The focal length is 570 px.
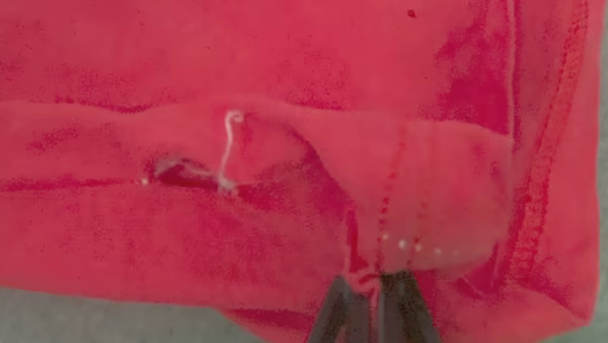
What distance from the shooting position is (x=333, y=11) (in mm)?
154

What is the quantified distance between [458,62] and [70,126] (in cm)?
9.4

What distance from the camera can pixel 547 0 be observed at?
0.143m

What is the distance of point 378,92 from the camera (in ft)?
0.467

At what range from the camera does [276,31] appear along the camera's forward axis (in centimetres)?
15.4

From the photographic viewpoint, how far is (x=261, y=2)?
0.158 m

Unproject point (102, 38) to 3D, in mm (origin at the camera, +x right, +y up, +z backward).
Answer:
(-53, 35, -159)

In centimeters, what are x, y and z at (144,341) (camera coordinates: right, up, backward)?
(-3.5, -3.8, -13.2)

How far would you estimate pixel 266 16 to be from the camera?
0.156 metres

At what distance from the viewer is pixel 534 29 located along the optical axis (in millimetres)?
140

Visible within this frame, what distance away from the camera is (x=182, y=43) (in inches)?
6.13

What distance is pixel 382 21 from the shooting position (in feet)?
0.495

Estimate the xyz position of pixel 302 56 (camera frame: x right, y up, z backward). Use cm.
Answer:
(0.0, 3.0, -15.0)
